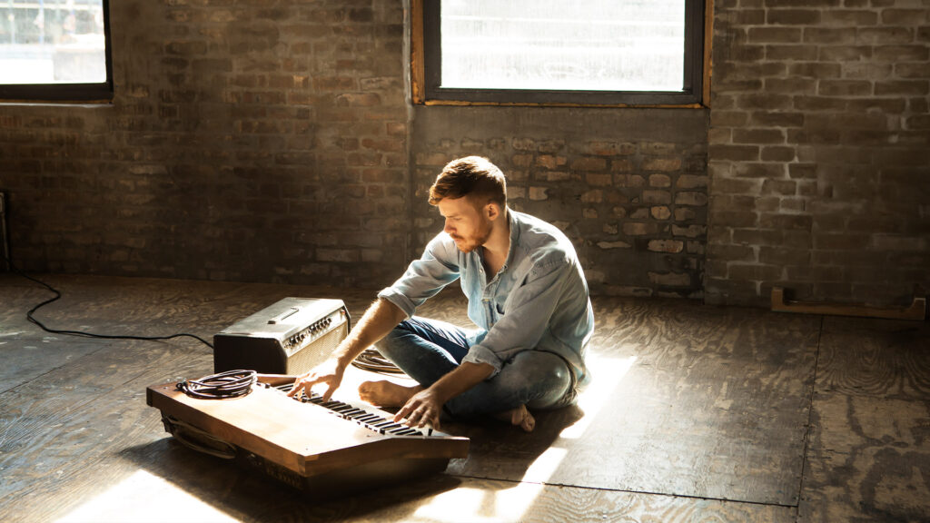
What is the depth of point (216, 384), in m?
2.97
